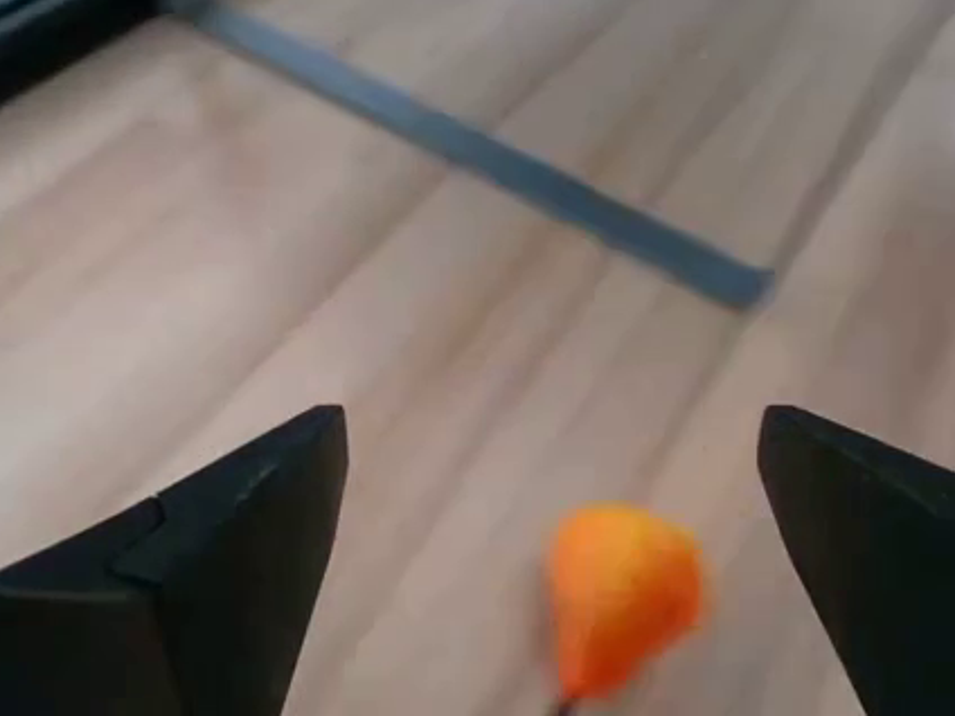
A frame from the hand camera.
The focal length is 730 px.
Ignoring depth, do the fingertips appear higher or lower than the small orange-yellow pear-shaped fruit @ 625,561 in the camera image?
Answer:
Higher
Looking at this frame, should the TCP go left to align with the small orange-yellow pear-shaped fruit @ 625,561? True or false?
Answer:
False
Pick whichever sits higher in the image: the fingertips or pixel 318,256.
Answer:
Pixel 318,256
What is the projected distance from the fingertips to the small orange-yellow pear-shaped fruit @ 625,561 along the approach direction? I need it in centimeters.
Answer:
Approx. 0.8 centimeters
